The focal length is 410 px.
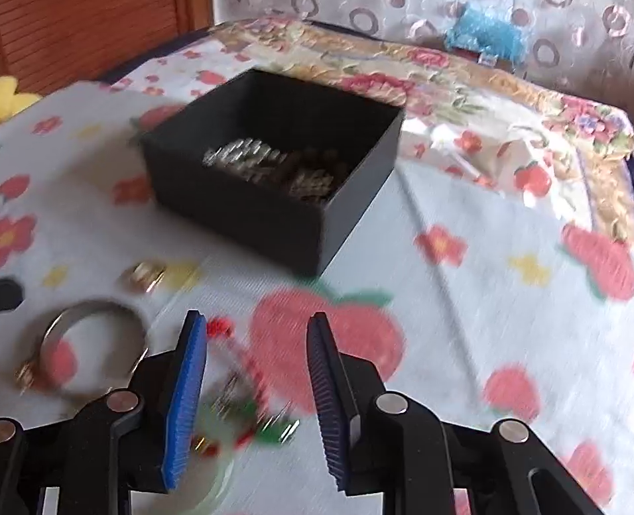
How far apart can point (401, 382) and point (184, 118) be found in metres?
0.20

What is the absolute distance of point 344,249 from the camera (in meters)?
0.24

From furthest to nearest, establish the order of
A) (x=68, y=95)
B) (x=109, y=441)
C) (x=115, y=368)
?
(x=68, y=95)
(x=115, y=368)
(x=109, y=441)

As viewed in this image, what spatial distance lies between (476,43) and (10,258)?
1.89 m

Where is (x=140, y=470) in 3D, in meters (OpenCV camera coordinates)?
(-0.031, 0.041, 0.064)

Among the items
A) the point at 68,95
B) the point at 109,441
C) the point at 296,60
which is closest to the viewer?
the point at 109,441

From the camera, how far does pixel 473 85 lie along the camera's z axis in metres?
1.07

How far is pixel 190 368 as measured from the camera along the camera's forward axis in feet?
0.29

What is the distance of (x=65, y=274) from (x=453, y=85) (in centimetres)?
112.6

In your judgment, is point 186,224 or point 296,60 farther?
point 296,60

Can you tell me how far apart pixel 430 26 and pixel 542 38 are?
559mm

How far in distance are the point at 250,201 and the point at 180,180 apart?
50 mm

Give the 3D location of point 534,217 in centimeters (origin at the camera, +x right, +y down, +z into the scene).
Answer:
(16.8, -2.7, 27.9)

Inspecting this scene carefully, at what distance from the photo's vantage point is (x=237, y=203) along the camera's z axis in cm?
21.1

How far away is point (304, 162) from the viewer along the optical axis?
277 millimetres

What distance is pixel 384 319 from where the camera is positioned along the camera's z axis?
0.21 meters

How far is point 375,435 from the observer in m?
0.08

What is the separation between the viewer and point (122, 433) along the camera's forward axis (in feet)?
0.22

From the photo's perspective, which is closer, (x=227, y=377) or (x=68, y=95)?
(x=227, y=377)

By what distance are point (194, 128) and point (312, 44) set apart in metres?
1.10

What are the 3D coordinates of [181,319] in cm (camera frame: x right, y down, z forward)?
(-6.9, 3.3, 20.1)

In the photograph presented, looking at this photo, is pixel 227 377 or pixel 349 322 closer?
pixel 227 377

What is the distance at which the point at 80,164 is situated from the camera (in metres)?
0.29
